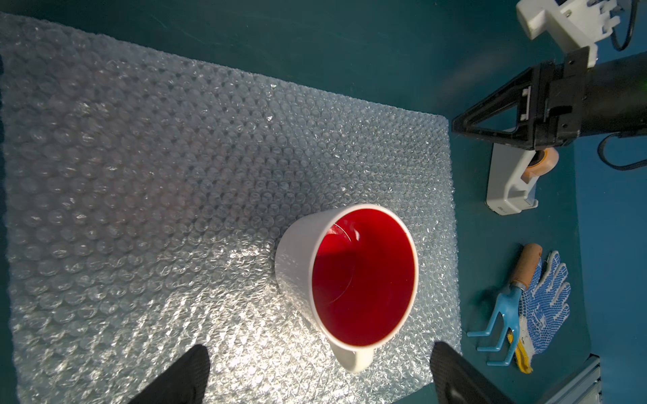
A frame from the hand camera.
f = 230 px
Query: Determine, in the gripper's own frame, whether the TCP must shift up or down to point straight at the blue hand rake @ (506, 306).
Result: down
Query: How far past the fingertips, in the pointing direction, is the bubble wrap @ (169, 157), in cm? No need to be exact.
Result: 10 cm
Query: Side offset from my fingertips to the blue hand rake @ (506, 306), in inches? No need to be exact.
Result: 10 in to the right
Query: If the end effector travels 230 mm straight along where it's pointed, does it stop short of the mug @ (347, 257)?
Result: no
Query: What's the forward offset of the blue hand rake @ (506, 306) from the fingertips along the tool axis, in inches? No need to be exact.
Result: 6 in
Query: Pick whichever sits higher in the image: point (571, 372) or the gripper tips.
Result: the gripper tips
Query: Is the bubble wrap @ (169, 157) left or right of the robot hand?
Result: left
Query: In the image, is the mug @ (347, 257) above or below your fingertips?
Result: above
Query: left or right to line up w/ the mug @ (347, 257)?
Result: right
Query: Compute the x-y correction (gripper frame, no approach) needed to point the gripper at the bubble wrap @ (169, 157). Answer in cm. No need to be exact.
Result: 11 cm to the left and 5 cm up
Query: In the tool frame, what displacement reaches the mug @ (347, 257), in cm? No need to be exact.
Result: 3 cm to the right, 5 cm down and 11 cm forward
